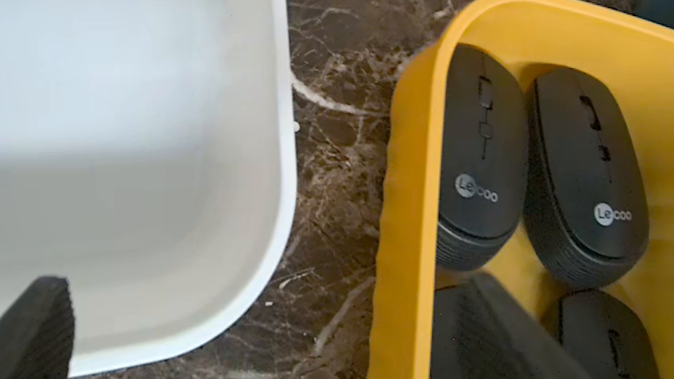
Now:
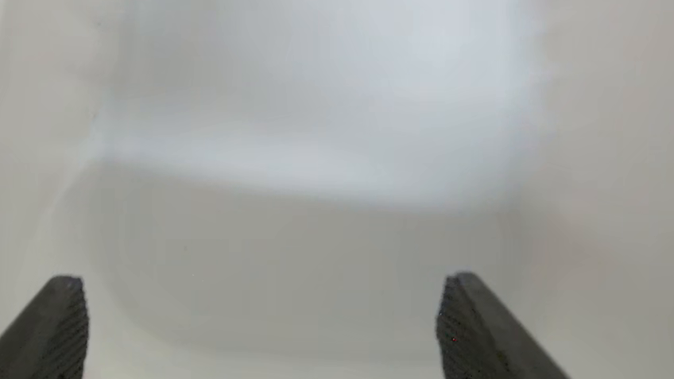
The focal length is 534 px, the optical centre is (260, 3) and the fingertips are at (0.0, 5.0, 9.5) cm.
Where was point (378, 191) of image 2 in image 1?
[110, 146]
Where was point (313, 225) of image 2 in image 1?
[60, 177]
